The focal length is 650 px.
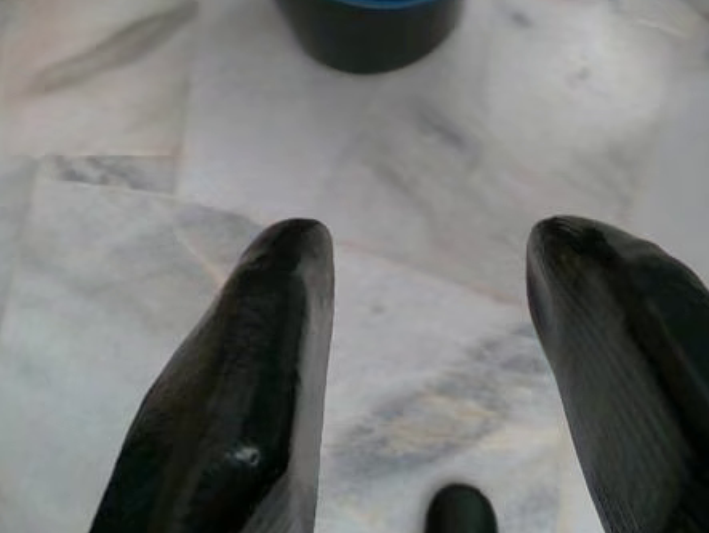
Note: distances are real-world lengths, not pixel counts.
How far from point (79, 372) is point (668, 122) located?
28.50 inches

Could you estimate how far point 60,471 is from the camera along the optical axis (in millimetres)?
732

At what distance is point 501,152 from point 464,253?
0.412 feet

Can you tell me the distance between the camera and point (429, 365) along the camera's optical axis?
2.261 ft

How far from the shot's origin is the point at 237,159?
0.79 meters

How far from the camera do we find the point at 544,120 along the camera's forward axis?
2.404 ft

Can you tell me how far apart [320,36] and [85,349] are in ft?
1.47

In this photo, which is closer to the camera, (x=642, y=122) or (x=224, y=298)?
(x=224, y=298)

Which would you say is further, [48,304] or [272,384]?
[48,304]

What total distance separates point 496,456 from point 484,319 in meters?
0.14

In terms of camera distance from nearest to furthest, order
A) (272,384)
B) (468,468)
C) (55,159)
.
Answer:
(272,384)
(468,468)
(55,159)

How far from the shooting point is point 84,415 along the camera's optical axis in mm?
741

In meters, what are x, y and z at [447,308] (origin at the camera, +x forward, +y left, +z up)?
(0.699, -0.098, -0.043)

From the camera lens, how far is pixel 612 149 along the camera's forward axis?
0.71 meters

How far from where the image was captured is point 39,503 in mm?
729

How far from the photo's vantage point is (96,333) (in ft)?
2.49

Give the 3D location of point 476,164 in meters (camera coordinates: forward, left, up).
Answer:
(0.732, -0.137, 0.117)

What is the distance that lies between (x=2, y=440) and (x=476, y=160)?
0.63 metres

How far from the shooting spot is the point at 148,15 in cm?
85.6

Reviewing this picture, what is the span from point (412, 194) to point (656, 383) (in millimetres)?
682

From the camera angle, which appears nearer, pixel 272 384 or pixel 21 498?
pixel 272 384

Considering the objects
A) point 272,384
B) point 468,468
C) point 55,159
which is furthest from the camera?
point 55,159

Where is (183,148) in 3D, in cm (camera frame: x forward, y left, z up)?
(80.3, 21.4, 14.9)
